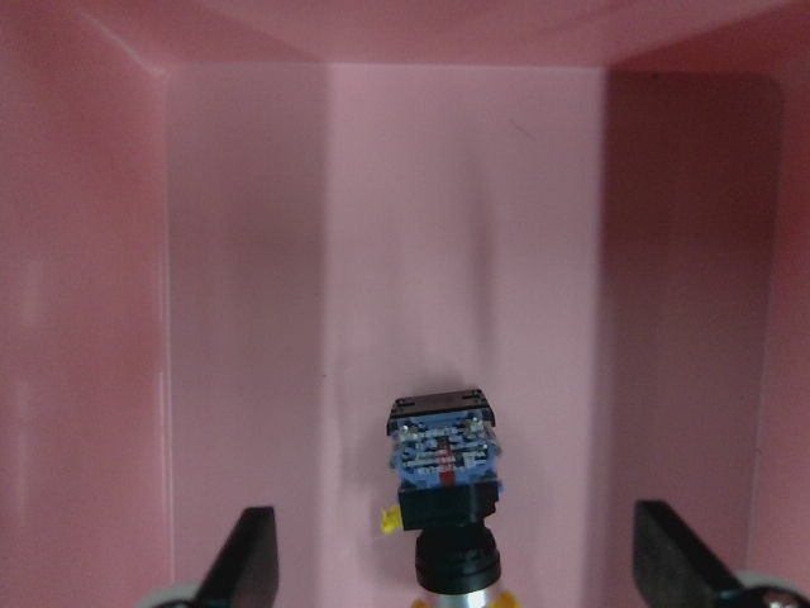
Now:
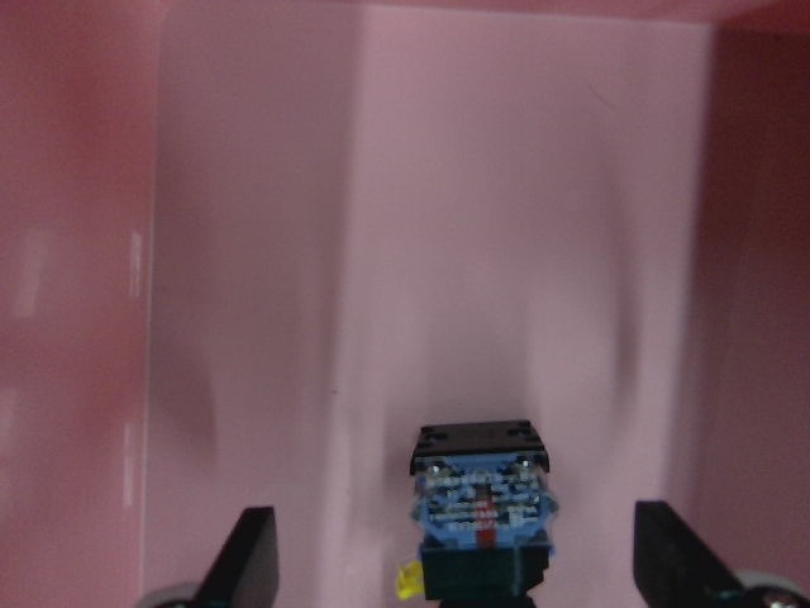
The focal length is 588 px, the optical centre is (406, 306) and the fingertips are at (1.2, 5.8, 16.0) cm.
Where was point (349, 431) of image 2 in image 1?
[337, 406]
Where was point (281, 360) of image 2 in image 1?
[278, 352]
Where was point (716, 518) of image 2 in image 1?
[632, 455]
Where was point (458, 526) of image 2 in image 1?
[425, 470]
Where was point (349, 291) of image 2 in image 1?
[331, 293]
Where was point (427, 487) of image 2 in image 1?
[399, 441]
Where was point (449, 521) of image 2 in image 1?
[418, 467]
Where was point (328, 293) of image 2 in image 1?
[314, 295]
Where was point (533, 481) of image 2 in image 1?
[481, 432]
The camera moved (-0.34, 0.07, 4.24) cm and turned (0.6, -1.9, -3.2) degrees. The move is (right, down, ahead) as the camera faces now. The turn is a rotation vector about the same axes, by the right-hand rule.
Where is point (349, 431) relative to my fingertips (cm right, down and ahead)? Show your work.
Same point in image 1: (337, 406)
Lens distortion: small
Without the rotation = (337, 406) rotated by (-0.6, 1.9, 3.2) degrees = (351, 409)
Parallax in y = 409 - 431 = -22 px
Pixels from centre = 409 - 306 = 103 px
Depth = (focal length * move down - pixels from centre * move ahead) / parallax = (588 * 0.07 - 103 * 4.24) / (-22) = (41.16 - 436.72) / (-22) = -395.56 / (-22) = 18.0 cm
Right of the camera = (x - centre x) * depth / focal length = (349 - 406) * 18.0 / 588 = -1.7 cm
Down from the camera = (y - centre y) * depth / focal length = (431 - 306) * 18.0 / 588 = 3.8 cm
Offset = (right, down, depth) - fingertips = (-1.7, 3.8, 18.0) - (1.2, 5.8, 16.0) = (-2.9, -2.0, 2.0) cm
Between the fingers? no
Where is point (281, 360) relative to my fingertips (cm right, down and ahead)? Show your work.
Same point in image 1: (278, 352)
Lens distortion: small
Without the rotation = (278, 352) rotated by (-0.6, 1.9, 3.2) degrees = (296, 351)
Parallax in x = 296 - 281 = 15 px
Pixels from centre = 296 - 406 = -110 px
Depth = (focal length * move right - pixels from centre * move ahead) / parallax = (588 * (-0.34) - (-110) * 4.24) / 15 = (-199.92 - (-466.4)) / 15 = 266.48 / 15 = 17.8 cm
Right of the camera = (x - centre x) * depth / focal length = (281 - 406) * 17.8 / 588 = -3.8 cm
Down from the camera = (y - centre y) * depth / focal length = (360 - 306) * 17.8 / 588 = 1.6 cm
Offset = (right, down, depth) - fingertips = (-3.8, 1.6, 17.8) - (1.2, 5.8, 16.0) = (-5.0, -4.2, 1.8) cm
Between the fingers? no
